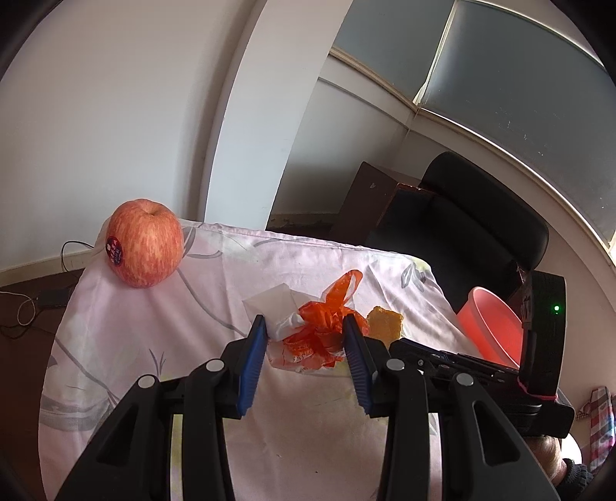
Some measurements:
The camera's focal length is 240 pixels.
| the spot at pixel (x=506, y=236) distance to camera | 85.4 centimetres |
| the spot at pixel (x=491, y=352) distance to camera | 25.5 centimetres |
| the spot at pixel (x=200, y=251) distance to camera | 25.4 centimetres |
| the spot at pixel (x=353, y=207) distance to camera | 92.1 centimetres |
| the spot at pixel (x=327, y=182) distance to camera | 133.6 centimetres |
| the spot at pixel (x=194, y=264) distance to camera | 24.1 centimetres |
